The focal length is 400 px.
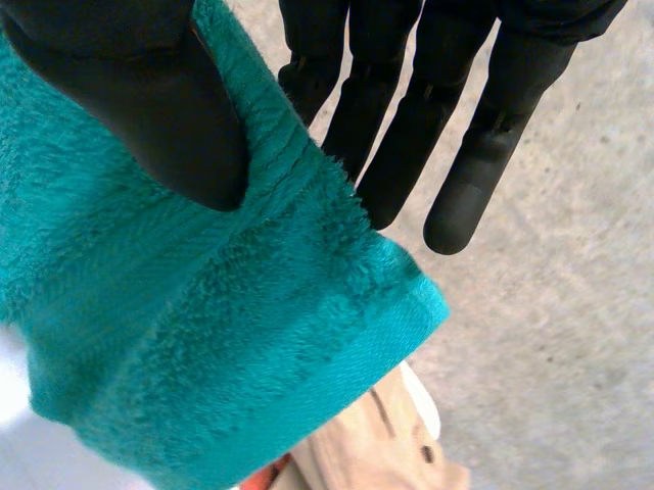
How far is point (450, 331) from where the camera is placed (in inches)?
27.02

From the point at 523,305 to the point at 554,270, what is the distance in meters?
0.073

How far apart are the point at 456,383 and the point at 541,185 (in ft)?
1.181

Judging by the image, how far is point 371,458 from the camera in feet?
0.946

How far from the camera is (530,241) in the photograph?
24.00 inches

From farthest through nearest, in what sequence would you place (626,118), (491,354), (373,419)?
(491,354), (626,118), (373,419)

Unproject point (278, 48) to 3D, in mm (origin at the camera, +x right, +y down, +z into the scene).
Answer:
(-79, -339, 703)

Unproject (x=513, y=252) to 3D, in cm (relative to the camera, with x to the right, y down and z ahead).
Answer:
(29.5, 1.7, 62.2)

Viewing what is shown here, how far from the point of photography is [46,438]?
0.266 meters

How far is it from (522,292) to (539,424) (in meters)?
0.228

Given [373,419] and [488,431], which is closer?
[373,419]

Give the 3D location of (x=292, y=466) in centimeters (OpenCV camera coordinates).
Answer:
(-2.4, 17.5, 31.2)

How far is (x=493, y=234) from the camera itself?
2.063 feet

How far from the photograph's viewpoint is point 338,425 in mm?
288

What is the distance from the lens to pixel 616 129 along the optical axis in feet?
1.773

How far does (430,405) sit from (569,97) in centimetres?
53.5

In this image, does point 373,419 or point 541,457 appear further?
point 541,457

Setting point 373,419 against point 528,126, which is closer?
point 373,419

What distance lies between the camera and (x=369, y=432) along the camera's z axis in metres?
0.294

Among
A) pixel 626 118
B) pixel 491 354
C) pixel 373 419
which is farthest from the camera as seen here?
pixel 491 354

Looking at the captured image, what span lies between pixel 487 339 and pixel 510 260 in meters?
0.139

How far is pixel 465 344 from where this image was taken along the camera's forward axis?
0.680 meters

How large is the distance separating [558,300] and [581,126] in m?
0.257
